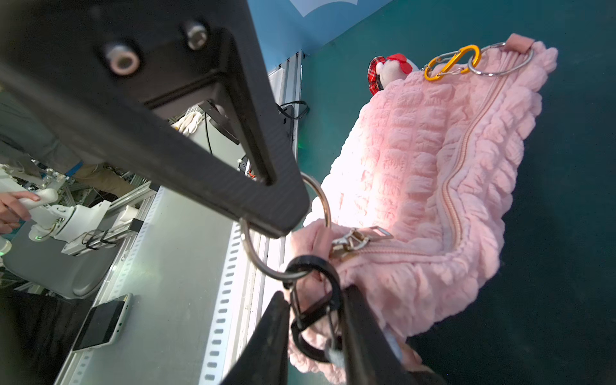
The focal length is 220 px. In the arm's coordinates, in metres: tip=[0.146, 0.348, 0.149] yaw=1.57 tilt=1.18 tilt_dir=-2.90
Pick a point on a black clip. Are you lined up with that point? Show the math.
Black clip: at (311, 259)
Going straight down, the gripper lands at: (319, 308)
Offset right in the picture ~ 0.008 m (measured parallel to the ground, though from here the point appears left of the landing spot)
Offset up in the picture ~ 0.013 m
Picture right, in the arm's axes = (cos(yaw), sin(yaw)) = (cos(1.57), sin(1.57)) = (0.001, 1.000)
Picture up, in the arm's axes = (-sin(yaw), cos(yaw)) = (-1.000, 0.001)
Move = offset right * picture right + offset up * picture up = 0.008 * (0.001, 1.000) + 0.013 * (-1.000, 0.001) = (-0.013, 0.008) m
Target = tip + move = (0.146, 0.348) + (-0.013, 0.008) = (0.133, 0.356) m
Length of the move = sqrt((-0.013)**2 + 0.008**2) = 0.015 m
Lined up (within 0.02 m)? 0.015 < 0.02, so yes
